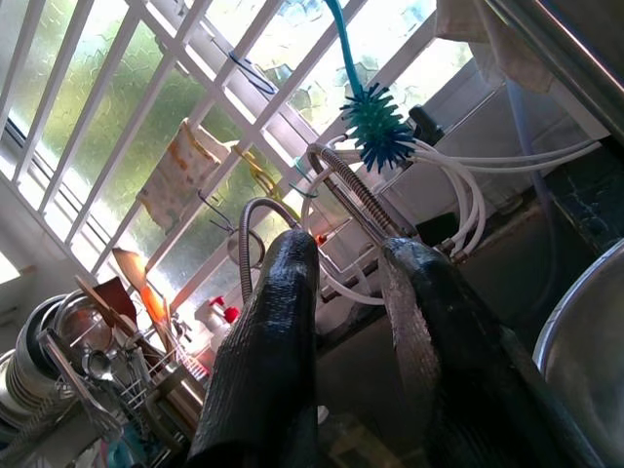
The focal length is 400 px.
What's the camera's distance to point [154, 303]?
Point [154, 303] sits about 32.7 inches away.
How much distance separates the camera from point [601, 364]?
It's roughly 6.3 inches from the lens.
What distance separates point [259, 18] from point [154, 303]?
roughly 23.4 inches
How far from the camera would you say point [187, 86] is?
28.5 inches or so.
